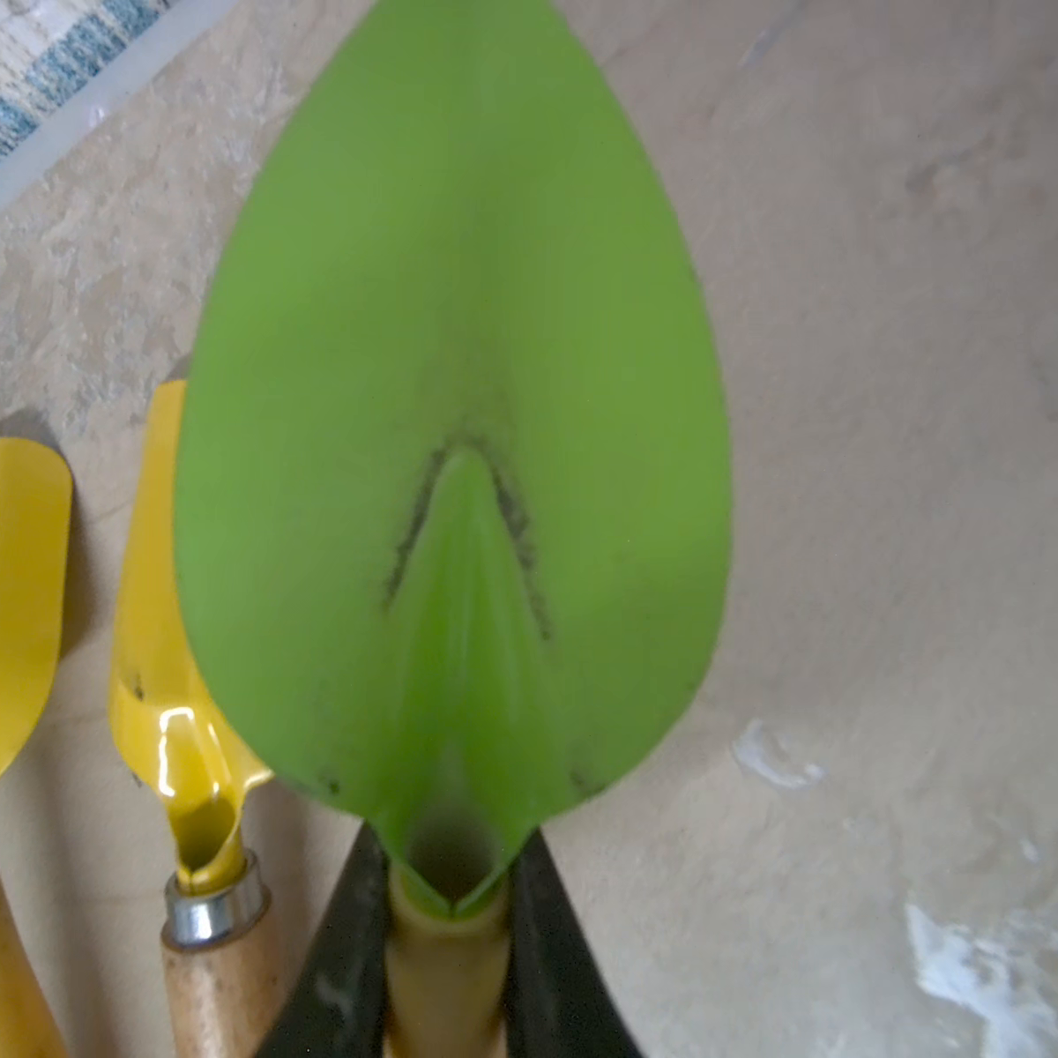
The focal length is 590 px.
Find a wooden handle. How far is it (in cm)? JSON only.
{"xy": [226, 979], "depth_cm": 11.2}
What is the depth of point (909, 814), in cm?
10.6
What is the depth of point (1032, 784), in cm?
10.1
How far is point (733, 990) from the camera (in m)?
0.112
